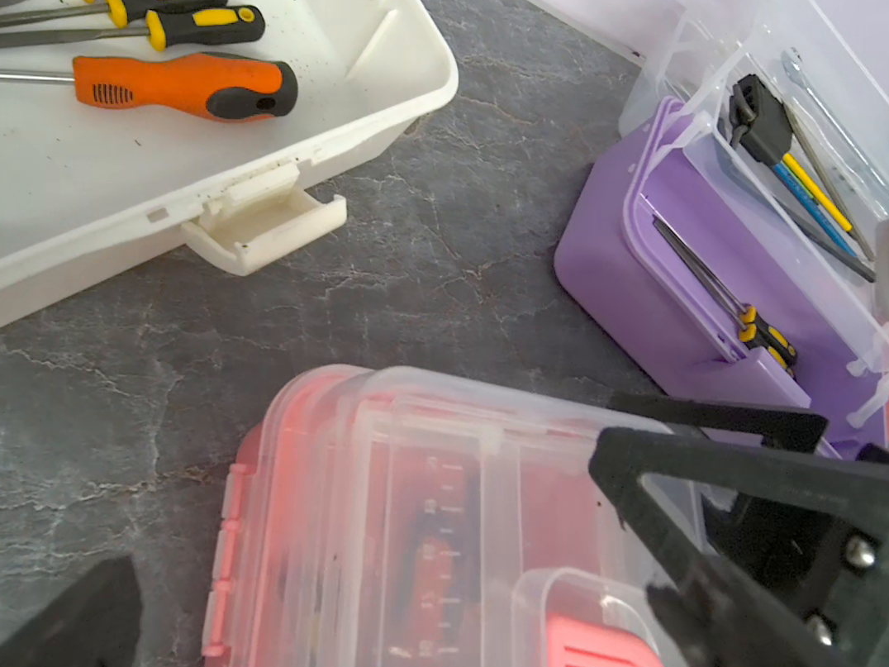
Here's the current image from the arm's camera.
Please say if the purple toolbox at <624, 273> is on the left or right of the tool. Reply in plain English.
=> Horizontally, the purple toolbox at <624, 273> is offset from the gripper to the right.
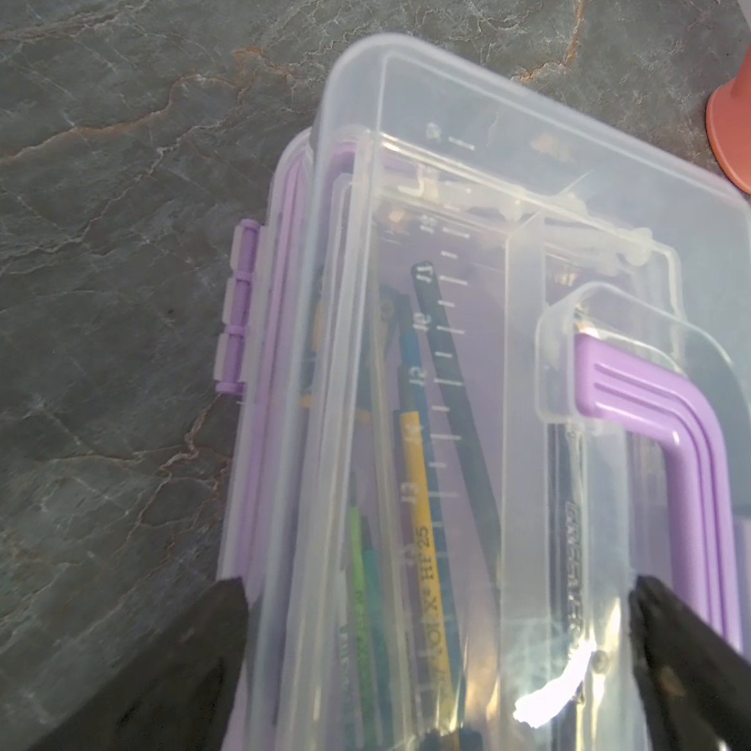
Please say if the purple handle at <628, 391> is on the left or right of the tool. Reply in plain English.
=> Horizontally, the purple handle at <628, 391> is offset from the gripper to the right.
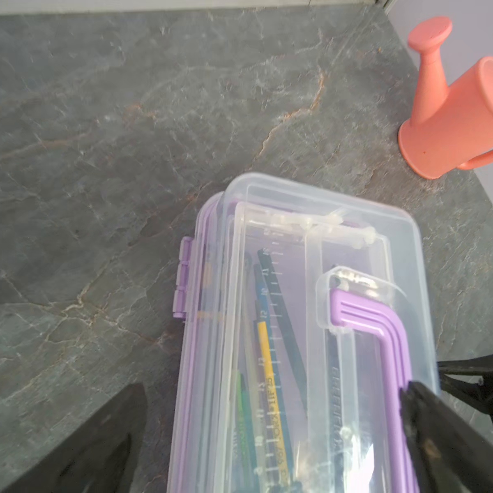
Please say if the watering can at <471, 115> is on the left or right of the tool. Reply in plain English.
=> Horizontally, the watering can at <471, 115> is offset from the gripper to the right.
